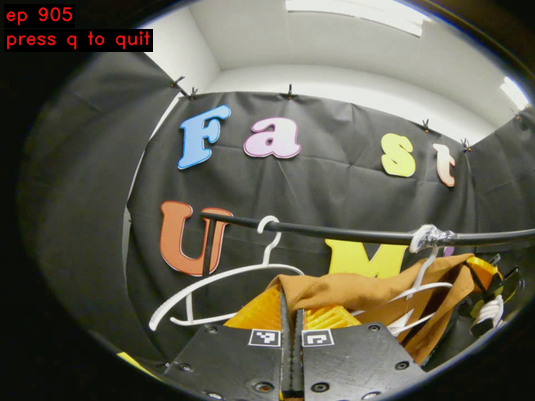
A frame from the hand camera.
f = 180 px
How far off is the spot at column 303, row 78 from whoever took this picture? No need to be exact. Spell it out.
one hundred twenty-three centimetres
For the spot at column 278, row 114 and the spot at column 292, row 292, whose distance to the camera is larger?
the spot at column 278, row 114
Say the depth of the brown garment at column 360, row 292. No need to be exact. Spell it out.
eleven centimetres
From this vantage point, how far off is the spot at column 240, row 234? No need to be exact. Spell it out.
fifty-six centimetres
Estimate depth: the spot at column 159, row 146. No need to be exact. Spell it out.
sixty-four centimetres
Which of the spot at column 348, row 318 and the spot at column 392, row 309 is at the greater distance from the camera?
the spot at column 392, row 309
